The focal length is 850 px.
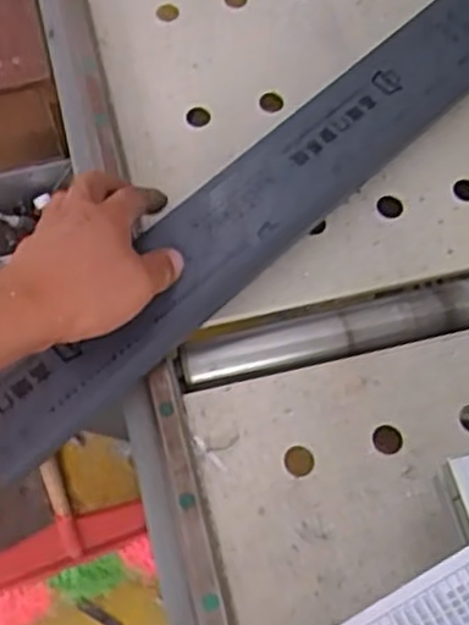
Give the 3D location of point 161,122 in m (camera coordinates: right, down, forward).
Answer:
(-0.058, -0.151, 0.669)

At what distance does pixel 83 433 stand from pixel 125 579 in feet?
0.793

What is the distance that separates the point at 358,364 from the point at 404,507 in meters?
0.099

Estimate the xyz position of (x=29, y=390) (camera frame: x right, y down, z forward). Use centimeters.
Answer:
(-12.9, 4.9, 52.9)

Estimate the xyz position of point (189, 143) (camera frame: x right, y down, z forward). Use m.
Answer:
(-0.035, -0.133, 0.662)

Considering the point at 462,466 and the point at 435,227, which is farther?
the point at 435,227

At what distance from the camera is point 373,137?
0.615 meters

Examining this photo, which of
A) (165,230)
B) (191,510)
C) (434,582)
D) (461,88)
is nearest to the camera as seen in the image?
(434,582)

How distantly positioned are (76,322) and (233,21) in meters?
0.363

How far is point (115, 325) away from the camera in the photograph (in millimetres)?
492

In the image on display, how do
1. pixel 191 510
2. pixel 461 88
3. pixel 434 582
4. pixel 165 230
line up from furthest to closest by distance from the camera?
pixel 461 88, pixel 165 230, pixel 191 510, pixel 434 582

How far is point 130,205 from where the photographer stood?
1.793 feet

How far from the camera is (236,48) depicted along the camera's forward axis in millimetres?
702

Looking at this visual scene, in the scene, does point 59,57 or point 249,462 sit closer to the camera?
point 249,462

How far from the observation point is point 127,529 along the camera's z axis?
121.7 cm

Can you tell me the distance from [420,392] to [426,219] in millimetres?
135

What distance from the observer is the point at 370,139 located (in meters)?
0.614

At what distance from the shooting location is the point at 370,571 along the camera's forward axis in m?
0.529

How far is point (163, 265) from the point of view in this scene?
535 millimetres

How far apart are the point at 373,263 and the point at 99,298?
0.230 metres

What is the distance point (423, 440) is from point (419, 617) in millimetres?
138

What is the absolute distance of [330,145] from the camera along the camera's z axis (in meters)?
0.607

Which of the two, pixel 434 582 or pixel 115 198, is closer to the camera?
pixel 434 582
